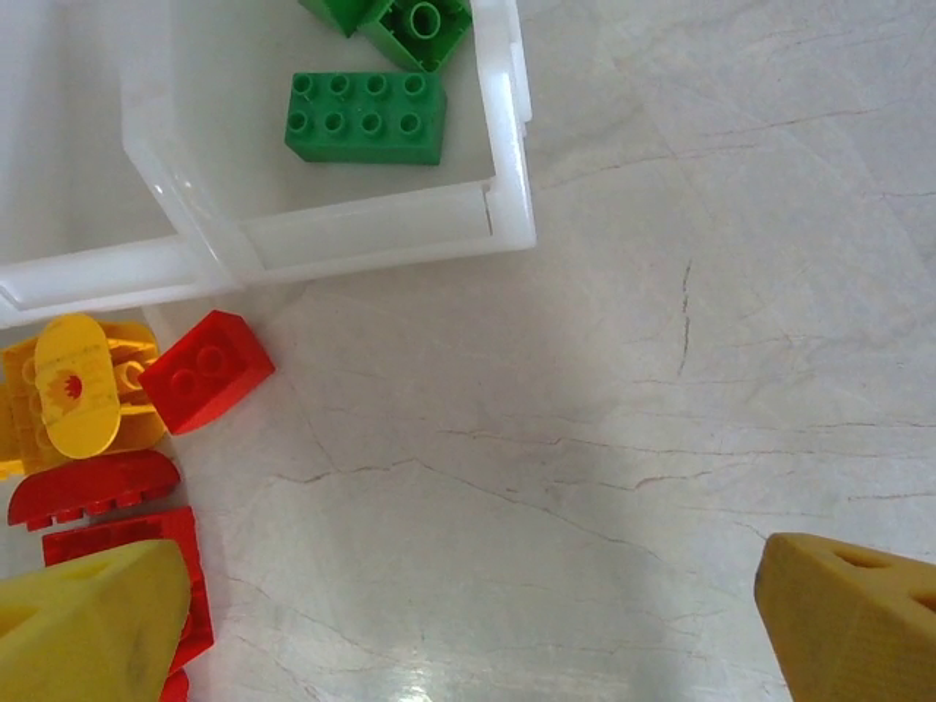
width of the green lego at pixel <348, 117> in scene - 3 centimetres.
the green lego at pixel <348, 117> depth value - 24 centimetres.
